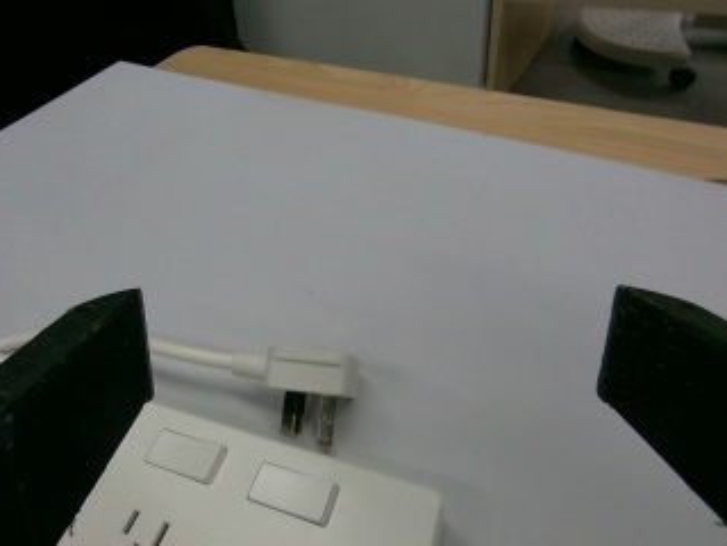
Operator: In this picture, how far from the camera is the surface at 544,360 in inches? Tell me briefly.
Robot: I'd estimate 8.7 inches.
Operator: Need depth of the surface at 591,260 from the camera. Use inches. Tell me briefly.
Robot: I'd say 10.2 inches.
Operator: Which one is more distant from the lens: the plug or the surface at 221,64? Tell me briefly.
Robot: The more distant is the surface at 221,64.
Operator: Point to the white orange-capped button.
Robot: The camera can't see the white orange-capped button from here.
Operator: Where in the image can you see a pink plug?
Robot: I can't tell, because I don't see any pink plug.
